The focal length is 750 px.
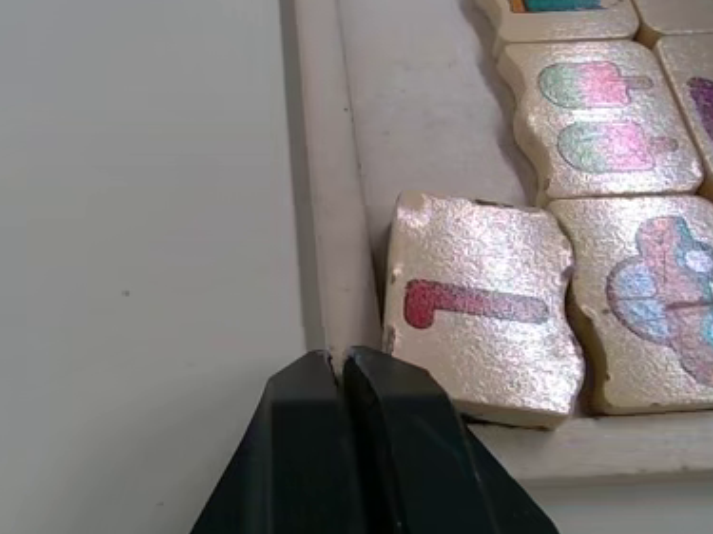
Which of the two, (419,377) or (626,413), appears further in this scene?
(626,413)

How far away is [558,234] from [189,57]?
0.078 m

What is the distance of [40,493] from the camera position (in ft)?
0.331

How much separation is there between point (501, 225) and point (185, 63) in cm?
7.0

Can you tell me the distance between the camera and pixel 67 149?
0.438 feet

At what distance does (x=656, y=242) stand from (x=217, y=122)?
7.9 centimetres

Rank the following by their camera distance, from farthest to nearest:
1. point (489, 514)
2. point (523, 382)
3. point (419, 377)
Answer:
point (523, 382), point (419, 377), point (489, 514)

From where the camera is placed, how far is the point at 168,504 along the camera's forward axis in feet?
0.333

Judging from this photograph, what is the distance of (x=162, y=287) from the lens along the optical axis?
0.120 m

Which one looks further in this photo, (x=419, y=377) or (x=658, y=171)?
(x=658, y=171)

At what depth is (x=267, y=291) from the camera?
12.0cm

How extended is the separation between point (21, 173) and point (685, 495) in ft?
0.391

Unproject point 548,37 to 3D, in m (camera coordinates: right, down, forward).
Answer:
(0.037, -0.045, 0.153)

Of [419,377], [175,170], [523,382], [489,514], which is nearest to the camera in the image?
[489,514]

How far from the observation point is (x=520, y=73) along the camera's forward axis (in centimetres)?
14.7

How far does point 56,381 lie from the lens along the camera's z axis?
110mm

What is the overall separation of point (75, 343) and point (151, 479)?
0.085 ft

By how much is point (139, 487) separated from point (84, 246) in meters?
0.043

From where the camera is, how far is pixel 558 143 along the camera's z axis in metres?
0.138

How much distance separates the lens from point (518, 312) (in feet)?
0.380

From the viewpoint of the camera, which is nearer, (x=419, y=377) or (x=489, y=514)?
(x=489, y=514)

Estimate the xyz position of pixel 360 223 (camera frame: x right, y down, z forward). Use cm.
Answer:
(0.0, -0.7, 12.7)

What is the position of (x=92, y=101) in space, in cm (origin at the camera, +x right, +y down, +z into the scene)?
(-5.1, -3.2, 14.0)
